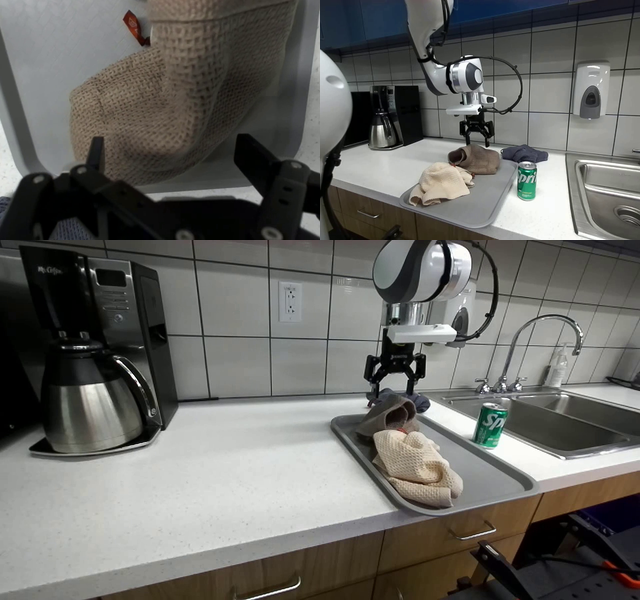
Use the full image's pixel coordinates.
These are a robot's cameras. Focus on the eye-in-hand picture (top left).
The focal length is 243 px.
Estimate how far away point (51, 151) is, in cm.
28.3
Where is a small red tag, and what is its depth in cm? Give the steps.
Position in the image: (134, 27)
Opposite edges: (126, 13), (146, 45)
Span in the image = √((146 - 126)² + (45 - 13)²) = 38 px
Real span ≈ 3.5 cm
Distance from the camera = focal length · real span / span in the image = 243 · 3.5 / 38 = 22.4 cm
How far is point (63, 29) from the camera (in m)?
0.23
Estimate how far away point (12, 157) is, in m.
0.29
